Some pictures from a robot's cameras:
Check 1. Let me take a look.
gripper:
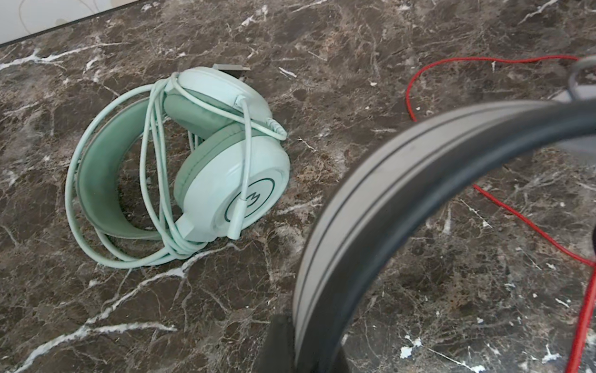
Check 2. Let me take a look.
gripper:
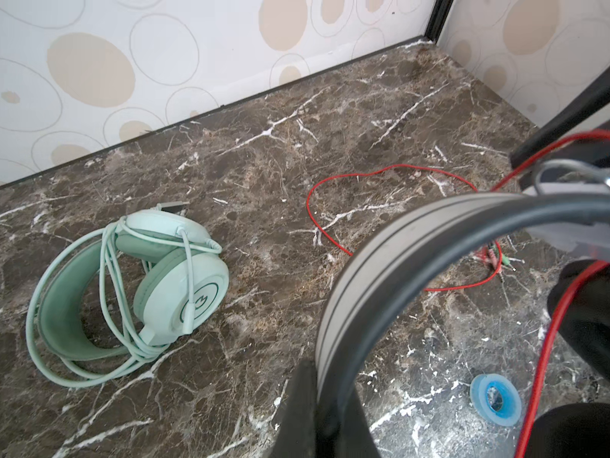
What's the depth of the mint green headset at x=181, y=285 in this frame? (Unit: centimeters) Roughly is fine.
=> 27
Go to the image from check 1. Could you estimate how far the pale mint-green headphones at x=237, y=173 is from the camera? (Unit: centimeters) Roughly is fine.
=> 24
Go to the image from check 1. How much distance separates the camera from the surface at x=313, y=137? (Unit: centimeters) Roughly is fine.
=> 35
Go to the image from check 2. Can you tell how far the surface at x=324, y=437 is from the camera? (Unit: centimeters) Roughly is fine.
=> 6
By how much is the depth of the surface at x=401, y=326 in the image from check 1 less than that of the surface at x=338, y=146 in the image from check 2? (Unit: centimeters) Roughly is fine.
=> 19
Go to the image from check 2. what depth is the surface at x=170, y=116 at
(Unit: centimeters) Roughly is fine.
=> 53
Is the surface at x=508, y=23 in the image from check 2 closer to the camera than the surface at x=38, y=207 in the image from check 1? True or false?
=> false
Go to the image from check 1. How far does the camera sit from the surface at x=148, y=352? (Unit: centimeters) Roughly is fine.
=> 30
